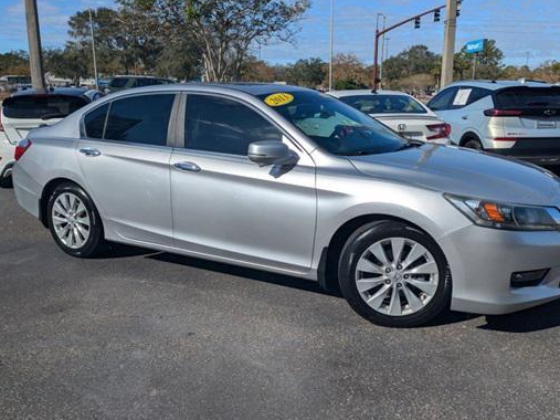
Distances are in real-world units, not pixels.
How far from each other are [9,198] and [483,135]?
7.19 meters

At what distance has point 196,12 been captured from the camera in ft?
64.0

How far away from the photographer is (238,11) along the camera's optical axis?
20.3 metres

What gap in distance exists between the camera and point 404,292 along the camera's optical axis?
11.3 feet

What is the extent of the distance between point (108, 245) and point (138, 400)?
2.46m

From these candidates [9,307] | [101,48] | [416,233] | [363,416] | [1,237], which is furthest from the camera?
[101,48]

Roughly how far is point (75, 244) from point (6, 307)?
105 cm

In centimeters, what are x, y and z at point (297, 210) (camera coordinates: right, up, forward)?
(12, 0, 371)

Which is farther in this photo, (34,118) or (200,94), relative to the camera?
(34,118)

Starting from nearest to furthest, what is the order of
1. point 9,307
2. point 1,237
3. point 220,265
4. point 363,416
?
1. point 363,416
2. point 9,307
3. point 220,265
4. point 1,237

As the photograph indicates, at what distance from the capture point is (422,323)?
351 centimetres

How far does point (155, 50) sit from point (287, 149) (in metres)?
57.8

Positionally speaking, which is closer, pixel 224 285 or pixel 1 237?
pixel 224 285

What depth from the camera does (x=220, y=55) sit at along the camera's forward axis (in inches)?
851

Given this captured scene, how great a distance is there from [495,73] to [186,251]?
260 ft

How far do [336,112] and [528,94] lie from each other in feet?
17.1

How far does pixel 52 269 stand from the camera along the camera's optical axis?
190 inches

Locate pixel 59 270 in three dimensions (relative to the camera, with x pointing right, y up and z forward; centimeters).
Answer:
(-197, -54, 479)

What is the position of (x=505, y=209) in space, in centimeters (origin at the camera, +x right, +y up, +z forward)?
(137, 0, 325)

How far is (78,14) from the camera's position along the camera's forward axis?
65.2 metres

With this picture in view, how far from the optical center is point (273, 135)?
3931mm

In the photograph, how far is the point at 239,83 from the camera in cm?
474

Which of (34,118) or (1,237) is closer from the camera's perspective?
(1,237)
